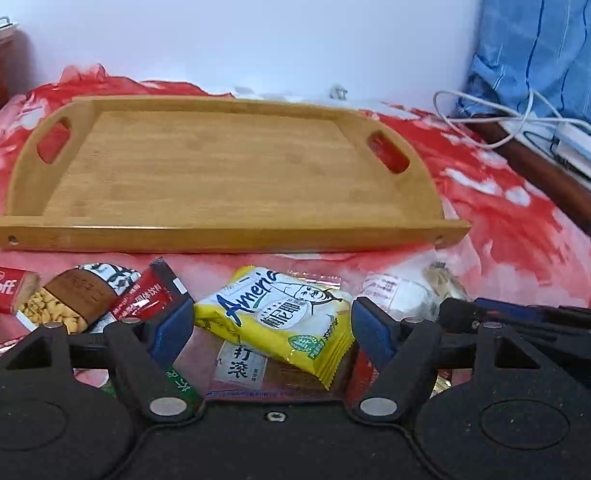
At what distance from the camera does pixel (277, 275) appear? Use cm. 21.2 cm
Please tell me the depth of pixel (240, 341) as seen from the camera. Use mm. 162 mm
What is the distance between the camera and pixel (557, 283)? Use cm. 29.4 cm
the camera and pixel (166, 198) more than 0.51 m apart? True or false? False
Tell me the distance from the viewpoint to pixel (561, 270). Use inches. 12.4 in
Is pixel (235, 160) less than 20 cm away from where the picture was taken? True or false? False
